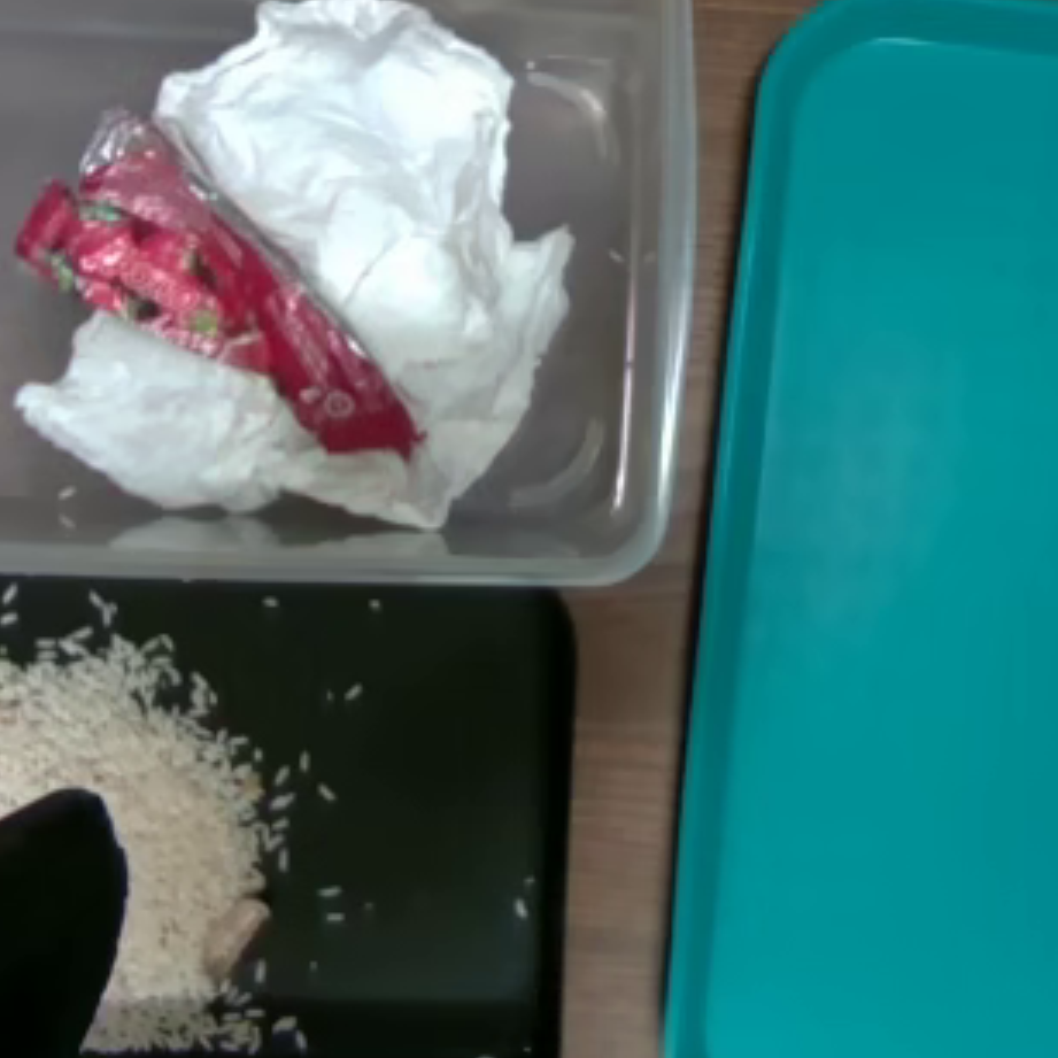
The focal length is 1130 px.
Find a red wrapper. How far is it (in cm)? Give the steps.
Position in the image: (132, 242)
Endpoints: (78, 186), (417, 440)
Span in pixels = sqrt((417 - 78)**2 + (440 - 186)**2) = 424 px
Physical span ~ 12.9 cm
Distance = focal length * physical span / span in pixels = 1130 * 12.9 / 424 = 34.4 cm
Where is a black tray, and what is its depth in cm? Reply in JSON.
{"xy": [418, 987], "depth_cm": 38.2}
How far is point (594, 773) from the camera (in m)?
0.388
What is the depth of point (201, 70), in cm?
36.4
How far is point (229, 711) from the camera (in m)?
0.381
